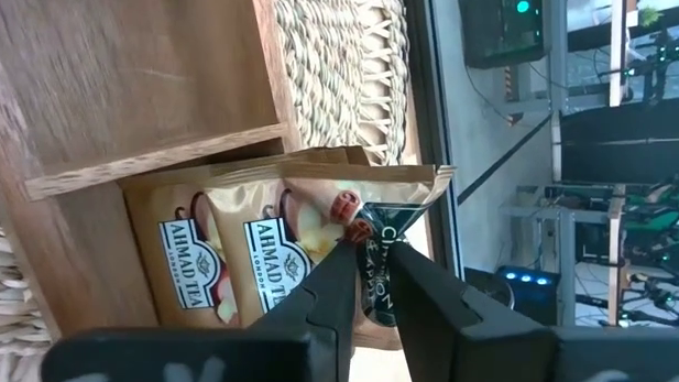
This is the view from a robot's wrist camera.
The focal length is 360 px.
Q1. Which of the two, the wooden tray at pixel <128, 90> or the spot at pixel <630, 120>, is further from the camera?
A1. Ranking the wooden tray at pixel <128, 90> and the spot at pixel <630, 120> by depth, the farther comes out as the spot at pixel <630, 120>.

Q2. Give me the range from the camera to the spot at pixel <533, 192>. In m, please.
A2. Looking through the camera, the spot at pixel <533, 192> is about 3.30 meters away.

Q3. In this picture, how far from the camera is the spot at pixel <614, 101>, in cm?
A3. From the viewpoint of this photo, the spot at pixel <614, 101> is 219 centimeters away.

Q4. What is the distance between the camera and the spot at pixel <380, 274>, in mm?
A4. The z-distance from the camera to the spot at pixel <380, 274> is 103 millimeters.

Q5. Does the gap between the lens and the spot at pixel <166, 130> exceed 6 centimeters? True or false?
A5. True

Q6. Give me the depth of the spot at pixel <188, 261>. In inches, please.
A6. The spot at pixel <188, 261> lies at roughly 5 inches from the camera.

